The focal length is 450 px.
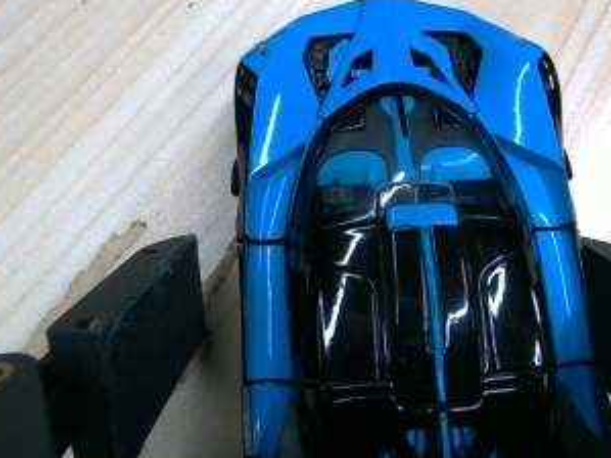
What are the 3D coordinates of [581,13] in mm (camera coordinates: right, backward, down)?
(78, -118, -61)

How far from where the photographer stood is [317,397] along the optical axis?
6.6 cm

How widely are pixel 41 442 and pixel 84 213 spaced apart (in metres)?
0.076

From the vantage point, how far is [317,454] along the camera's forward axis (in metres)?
0.065

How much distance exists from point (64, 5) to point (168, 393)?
116 millimetres

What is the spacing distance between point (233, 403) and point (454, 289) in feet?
0.196

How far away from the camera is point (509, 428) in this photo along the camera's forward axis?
62 mm

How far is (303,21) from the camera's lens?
90 millimetres

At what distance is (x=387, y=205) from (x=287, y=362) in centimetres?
3.3

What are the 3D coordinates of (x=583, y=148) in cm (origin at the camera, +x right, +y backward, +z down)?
(7.2, -10.8, -2.1)

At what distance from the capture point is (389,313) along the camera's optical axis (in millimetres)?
66

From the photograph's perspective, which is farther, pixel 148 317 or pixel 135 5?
pixel 135 5

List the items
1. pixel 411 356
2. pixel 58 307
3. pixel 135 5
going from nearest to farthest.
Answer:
pixel 411 356 → pixel 58 307 → pixel 135 5

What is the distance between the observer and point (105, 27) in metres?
0.129

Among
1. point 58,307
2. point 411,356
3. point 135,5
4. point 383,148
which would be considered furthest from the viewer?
point 135,5

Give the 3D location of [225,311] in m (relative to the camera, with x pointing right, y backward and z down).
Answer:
(-0.018, -0.105, 0.019)

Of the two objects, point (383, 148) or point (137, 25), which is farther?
point (137, 25)

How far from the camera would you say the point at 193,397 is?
0.101 meters

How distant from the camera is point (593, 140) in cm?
10.8

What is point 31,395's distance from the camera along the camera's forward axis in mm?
56

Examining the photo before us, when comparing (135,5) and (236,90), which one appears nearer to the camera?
(236,90)

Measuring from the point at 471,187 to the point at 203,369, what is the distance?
0.070 m

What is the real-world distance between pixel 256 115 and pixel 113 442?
0.202 ft
